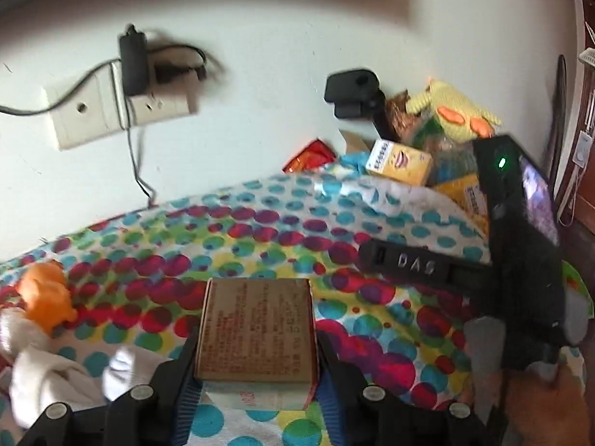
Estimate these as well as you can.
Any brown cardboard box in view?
yes
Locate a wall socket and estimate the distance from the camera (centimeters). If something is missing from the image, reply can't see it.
column 118, row 110, 29.8cm
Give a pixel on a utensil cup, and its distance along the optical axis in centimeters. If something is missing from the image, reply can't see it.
can't see it
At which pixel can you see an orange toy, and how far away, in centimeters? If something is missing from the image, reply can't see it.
column 47, row 294, 21.4cm
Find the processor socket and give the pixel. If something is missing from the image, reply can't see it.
can't see it
